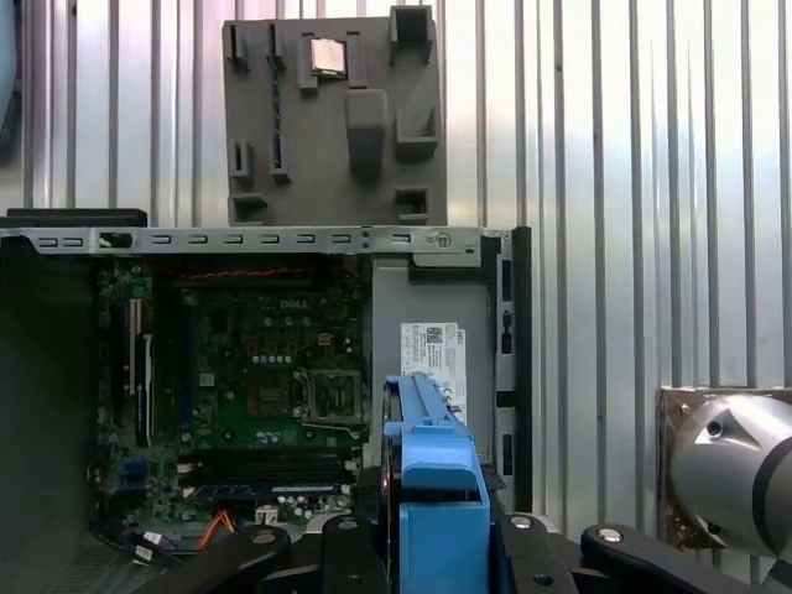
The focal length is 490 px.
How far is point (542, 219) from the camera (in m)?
0.491
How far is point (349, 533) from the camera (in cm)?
10.8
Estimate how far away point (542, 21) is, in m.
0.496
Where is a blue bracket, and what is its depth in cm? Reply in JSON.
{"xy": [443, 537], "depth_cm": 11.5}
